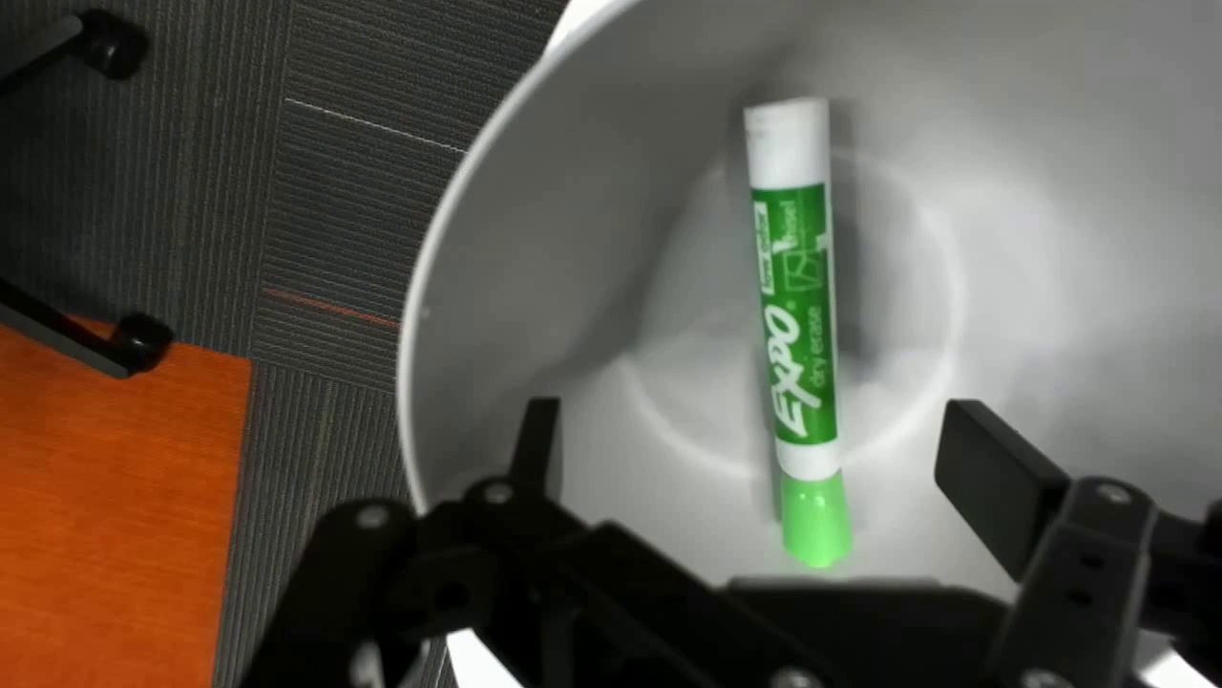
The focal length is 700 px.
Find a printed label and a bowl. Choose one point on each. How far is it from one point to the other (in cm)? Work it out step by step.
Printed label: pixel (793, 301), depth ≈ 16.3 cm
Bowl: pixel (526, 288), depth ≈ 15.5 cm
Gap across the image ≈ 6.1 cm
Depth gap = 16.3 - 15.5 = 0.8 cm
Distance = √(gap across the image² + depth gap²) = √(6.1² + 0.8²) = 6.2 cm
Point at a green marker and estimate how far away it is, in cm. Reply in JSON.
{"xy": [807, 354], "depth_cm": 16.6}
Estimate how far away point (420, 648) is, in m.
0.113
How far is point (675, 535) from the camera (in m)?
0.189
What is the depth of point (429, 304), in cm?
13.0
